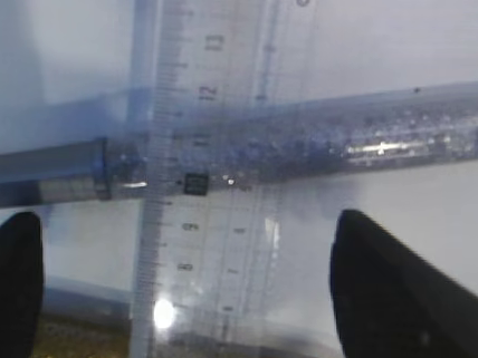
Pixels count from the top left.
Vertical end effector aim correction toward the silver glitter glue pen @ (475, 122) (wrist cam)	up
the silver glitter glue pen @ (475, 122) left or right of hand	right
